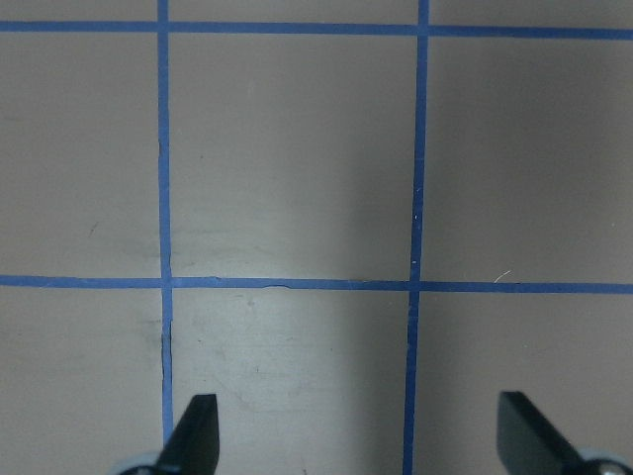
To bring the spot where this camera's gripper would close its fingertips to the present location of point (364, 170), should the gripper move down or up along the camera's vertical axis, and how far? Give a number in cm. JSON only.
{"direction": "up", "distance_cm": 12.1}

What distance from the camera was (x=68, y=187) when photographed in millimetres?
437

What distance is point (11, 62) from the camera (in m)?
0.426

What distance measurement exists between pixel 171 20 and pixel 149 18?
2.0cm

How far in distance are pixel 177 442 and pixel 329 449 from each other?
0.383m

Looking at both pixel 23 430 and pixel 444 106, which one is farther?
pixel 23 430

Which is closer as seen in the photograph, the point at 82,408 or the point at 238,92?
the point at 238,92

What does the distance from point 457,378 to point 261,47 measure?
36.9 cm

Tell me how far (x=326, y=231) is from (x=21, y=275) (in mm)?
301

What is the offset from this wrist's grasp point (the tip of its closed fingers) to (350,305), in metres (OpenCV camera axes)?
(0.017, 0.008, 0.285)

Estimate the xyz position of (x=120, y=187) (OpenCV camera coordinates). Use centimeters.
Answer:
(-19.1, -4.7, 43.6)

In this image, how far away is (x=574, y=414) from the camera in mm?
454

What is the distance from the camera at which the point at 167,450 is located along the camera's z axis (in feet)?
0.369

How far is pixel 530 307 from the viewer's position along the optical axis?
1.459ft

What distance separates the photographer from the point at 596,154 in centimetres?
43.1

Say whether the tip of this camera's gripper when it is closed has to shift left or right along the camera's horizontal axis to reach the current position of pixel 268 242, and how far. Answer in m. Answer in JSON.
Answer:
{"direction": "left", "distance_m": 0.062}

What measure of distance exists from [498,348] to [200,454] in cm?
38.8

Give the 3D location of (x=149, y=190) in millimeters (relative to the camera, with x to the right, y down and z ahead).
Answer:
(-163, -44, 436)

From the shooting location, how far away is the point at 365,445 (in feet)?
1.506

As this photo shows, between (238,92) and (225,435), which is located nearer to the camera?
(238,92)

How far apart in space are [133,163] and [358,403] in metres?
0.319

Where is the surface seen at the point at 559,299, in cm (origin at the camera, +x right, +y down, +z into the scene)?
(23.2, 6.1, 44.4)

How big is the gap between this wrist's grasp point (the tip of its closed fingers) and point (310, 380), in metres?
0.305

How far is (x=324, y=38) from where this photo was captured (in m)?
0.423

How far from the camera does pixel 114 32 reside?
0.423 metres
